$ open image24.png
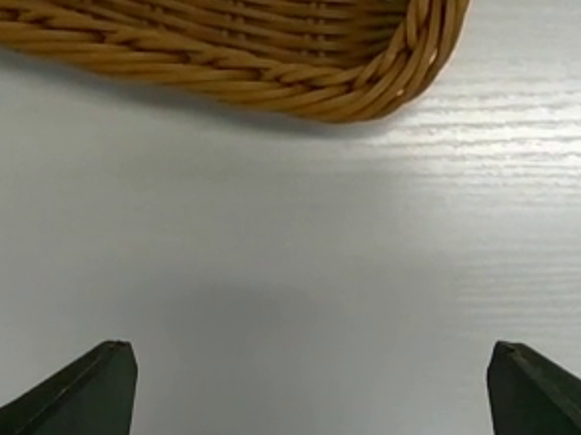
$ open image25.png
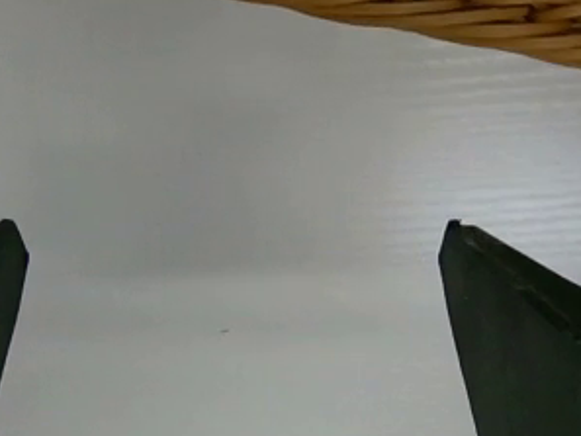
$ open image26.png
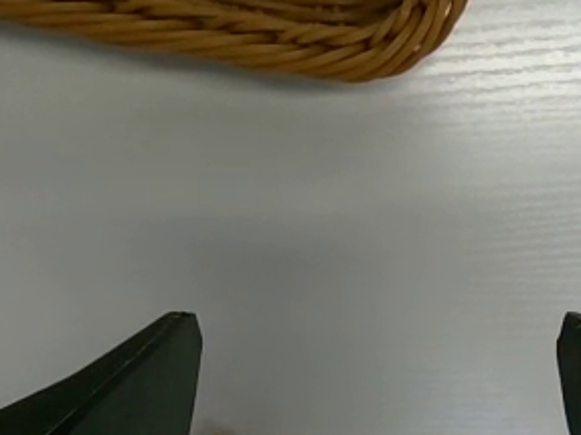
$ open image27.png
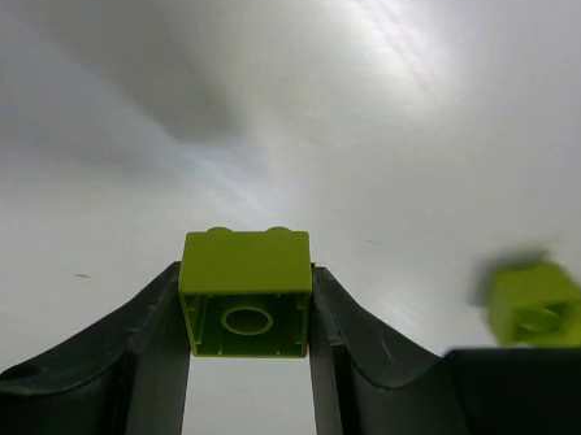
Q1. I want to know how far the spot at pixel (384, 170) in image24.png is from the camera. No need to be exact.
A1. 29 cm

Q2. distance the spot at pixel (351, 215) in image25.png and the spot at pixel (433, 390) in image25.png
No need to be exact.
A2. 7 cm

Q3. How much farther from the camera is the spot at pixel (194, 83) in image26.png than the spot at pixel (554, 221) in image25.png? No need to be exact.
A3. 4 cm

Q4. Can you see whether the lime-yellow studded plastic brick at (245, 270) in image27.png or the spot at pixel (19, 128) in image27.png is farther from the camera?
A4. the spot at pixel (19, 128) in image27.png

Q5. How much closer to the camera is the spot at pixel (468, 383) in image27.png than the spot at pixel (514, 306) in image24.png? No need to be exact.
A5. 25 cm

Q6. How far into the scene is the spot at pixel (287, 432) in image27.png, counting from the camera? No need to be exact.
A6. 30 cm

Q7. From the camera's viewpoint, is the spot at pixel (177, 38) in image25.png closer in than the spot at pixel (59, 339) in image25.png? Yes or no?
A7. yes

